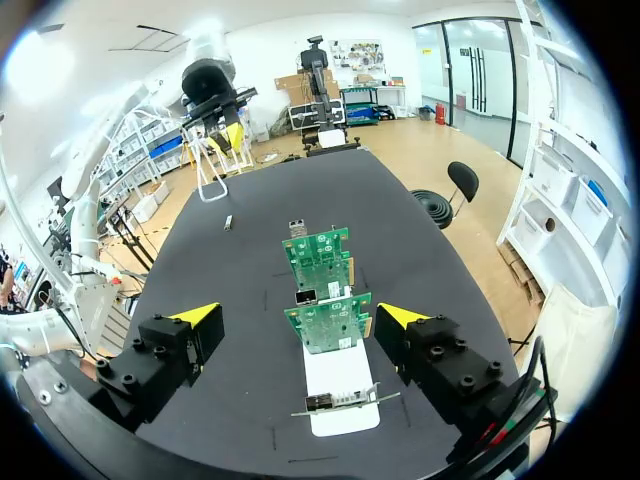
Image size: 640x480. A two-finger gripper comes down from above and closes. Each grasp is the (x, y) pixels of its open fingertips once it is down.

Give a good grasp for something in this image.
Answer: [[292, 306], [383, 308]]

